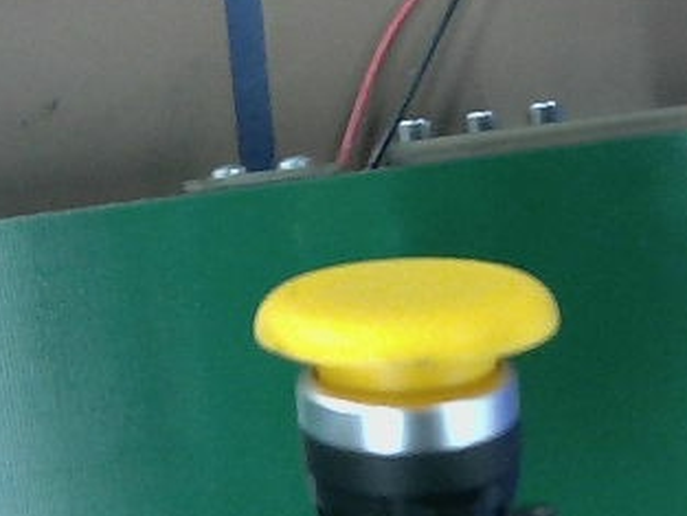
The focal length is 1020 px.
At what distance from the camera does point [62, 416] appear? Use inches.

About 8.6 in

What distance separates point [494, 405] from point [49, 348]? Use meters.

About 0.114 m

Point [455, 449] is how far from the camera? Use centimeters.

About 13.4 cm

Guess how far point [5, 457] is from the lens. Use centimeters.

About 21.7 cm

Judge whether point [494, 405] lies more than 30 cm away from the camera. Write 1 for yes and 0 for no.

0

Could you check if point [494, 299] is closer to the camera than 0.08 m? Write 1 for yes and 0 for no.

0

